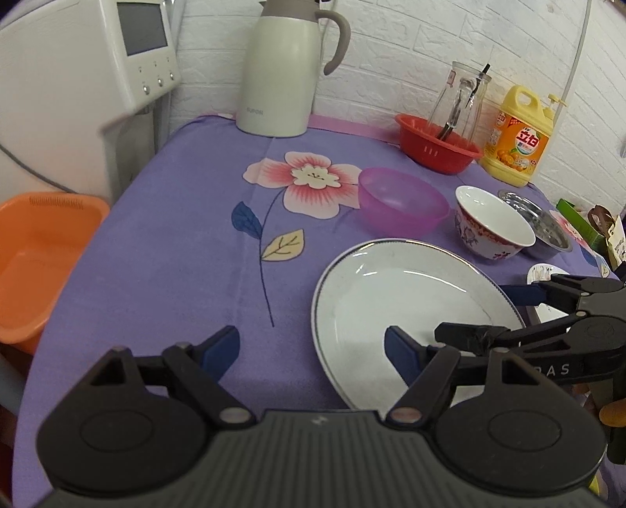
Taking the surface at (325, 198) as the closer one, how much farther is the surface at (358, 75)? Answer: 18.1 centimeters
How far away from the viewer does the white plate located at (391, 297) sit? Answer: 21.7 centimeters
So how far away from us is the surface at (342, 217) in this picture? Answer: 30.1 centimeters
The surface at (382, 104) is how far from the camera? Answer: 55.1 centimeters
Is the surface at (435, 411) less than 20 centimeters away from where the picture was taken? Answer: yes
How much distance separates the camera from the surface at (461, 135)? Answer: 46.7 centimeters
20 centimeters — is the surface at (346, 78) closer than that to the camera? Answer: no
